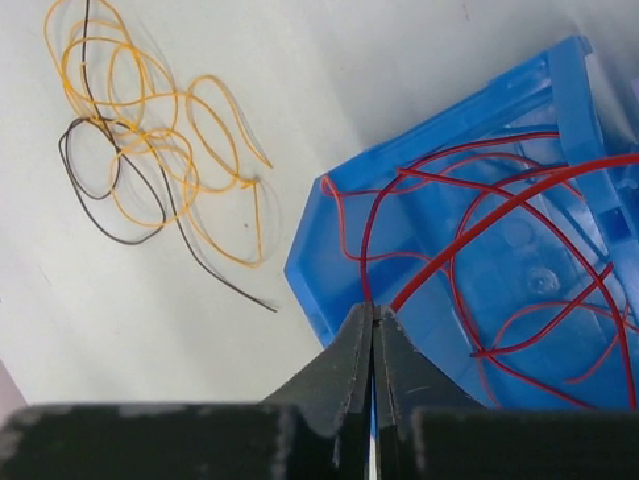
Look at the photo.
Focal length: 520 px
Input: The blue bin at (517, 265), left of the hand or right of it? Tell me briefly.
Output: The blue bin is positioned to the gripper's right.
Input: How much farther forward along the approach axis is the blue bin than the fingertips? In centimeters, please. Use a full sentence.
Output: The axial distance from the jaws to the blue bin is 10.8 cm.
